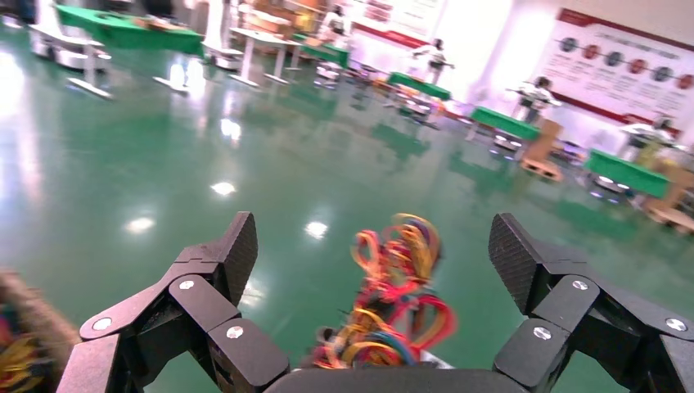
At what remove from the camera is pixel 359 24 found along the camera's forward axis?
6161mm

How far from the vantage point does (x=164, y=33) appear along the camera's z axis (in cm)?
299.5

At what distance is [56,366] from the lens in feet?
1.112

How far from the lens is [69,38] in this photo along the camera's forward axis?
2.903 m

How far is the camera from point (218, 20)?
4.622 metres

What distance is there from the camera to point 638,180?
16.182 ft

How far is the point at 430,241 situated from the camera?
370mm

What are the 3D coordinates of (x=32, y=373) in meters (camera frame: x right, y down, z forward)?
(-0.297, 0.162, 0.332)

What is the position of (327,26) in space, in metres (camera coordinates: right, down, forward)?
(-0.383, -3.086, 6.307)

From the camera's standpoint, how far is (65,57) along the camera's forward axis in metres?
3.012

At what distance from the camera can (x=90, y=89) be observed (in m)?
2.965
